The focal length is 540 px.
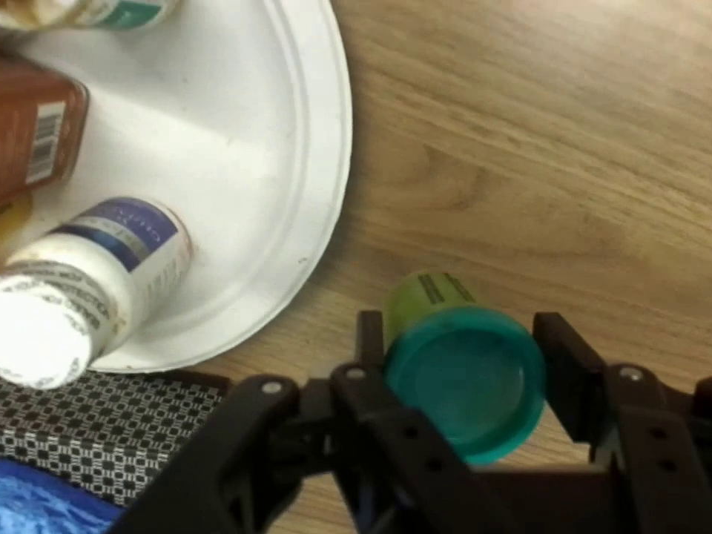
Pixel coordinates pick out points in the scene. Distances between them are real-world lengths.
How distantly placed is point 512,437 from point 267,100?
154 millimetres

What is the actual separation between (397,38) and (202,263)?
12.6 cm

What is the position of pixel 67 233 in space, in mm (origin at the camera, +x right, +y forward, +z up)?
(-99, 188, 11)

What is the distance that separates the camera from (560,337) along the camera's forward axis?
0.15 meters

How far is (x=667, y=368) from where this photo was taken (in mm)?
258

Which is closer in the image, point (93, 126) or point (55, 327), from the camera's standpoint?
point (55, 327)

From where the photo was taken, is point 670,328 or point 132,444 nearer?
point 132,444

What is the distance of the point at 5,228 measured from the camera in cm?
22.1

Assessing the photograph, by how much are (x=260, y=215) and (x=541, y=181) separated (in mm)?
120

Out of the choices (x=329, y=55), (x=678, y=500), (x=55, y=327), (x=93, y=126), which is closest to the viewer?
(x=678, y=500)

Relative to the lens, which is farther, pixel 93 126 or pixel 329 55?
pixel 93 126

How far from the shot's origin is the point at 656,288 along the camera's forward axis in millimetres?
243

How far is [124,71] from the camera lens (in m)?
0.22

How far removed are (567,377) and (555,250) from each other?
110 millimetres

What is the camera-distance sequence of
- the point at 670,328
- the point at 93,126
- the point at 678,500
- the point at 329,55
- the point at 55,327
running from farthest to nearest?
the point at 670,328
the point at 93,126
the point at 329,55
the point at 55,327
the point at 678,500

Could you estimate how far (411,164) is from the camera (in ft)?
0.74

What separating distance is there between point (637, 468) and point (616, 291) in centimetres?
17.5

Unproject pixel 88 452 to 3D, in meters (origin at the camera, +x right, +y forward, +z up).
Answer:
(-0.105, 0.214, -0.073)

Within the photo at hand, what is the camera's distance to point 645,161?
222 mm

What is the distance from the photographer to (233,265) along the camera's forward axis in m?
0.24

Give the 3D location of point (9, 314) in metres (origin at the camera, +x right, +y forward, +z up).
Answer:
(-0.104, 0.165, -0.014)

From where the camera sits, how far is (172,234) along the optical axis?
0.745ft

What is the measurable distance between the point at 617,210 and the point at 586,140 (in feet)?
0.11
